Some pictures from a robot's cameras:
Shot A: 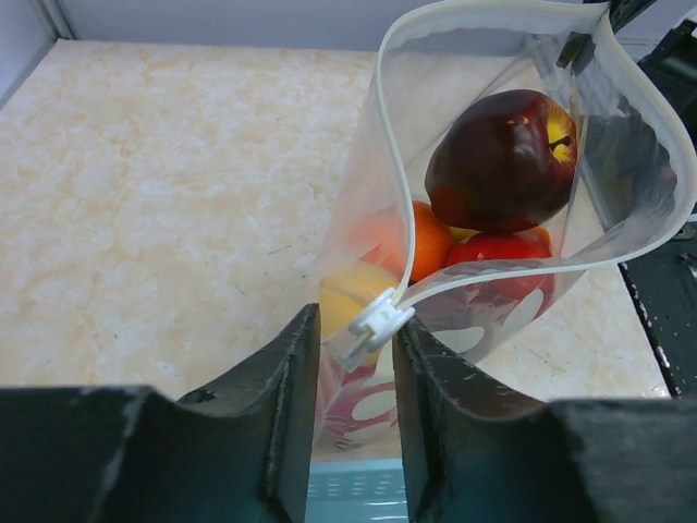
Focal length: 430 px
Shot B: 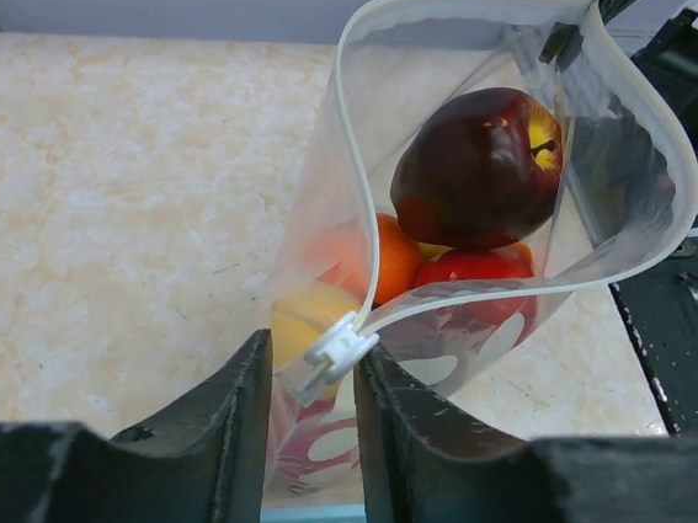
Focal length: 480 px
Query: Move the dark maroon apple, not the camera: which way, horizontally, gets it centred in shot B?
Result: Left
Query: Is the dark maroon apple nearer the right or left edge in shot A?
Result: Right
